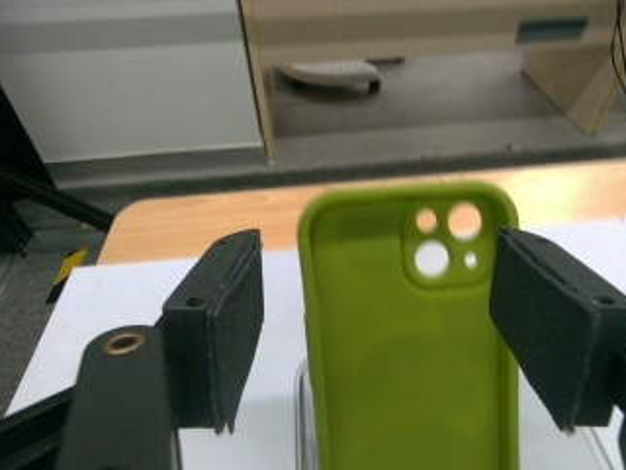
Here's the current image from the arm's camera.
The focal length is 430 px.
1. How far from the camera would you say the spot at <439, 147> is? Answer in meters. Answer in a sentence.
In camera coordinates, the spot at <439, 147> has a depth of 1.49 metres.
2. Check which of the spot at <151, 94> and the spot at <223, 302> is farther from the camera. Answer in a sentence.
Measured from the camera, the farther of the spot at <151, 94> and the spot at <223, 302> is the spot at <151, 94>.
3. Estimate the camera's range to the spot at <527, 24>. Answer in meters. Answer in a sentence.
Judging by eye, the spot at <527, 24> is 1.23 metres from the camera.
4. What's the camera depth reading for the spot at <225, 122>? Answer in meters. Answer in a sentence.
Seen from the camera, the spot at <225, 122> lies at a depth of 1.37 metres.
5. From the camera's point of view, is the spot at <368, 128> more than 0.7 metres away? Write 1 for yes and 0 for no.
1
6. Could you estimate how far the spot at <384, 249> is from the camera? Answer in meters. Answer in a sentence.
The image puts the spot at <384, 249> at a depth of 0.15 metres.
